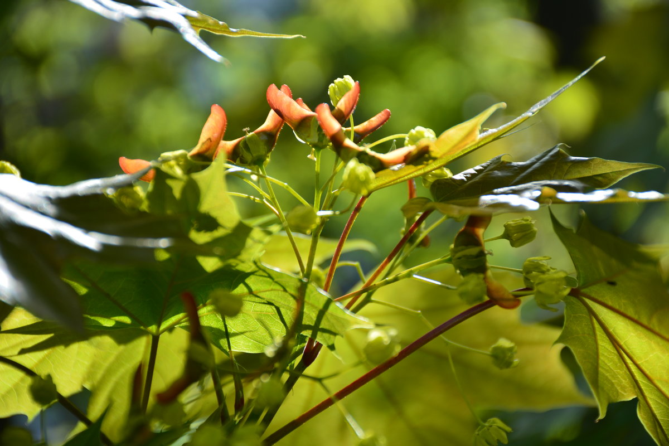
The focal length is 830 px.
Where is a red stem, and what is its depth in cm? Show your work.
Position in the image: (390, 256)
Opposite edges: (347, 308), (429, 210)
Size in pixels = √((429 - 347)² + (308 - 210)²) = 128 px
Physical size ≈ 3.4 cm
Distance from the camera = focal length × physical size / size in pixels = 830 × 3.4 / 128 = 22.0 cm
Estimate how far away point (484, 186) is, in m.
0.211
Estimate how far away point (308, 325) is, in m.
0.196
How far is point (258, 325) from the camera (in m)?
0.205
